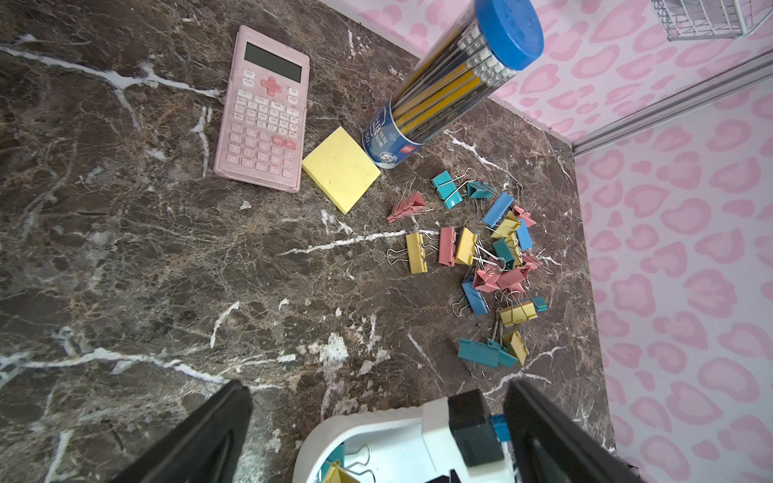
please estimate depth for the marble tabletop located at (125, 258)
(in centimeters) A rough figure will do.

I'd say 22 cm.

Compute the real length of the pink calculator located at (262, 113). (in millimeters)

163 mm end to end.

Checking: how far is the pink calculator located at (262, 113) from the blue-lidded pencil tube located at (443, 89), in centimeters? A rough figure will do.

It comes to 19 cm.

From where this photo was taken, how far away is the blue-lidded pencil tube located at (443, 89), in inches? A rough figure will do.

Its depth is about 10 in.

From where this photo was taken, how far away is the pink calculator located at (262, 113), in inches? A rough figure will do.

Around 11 in.

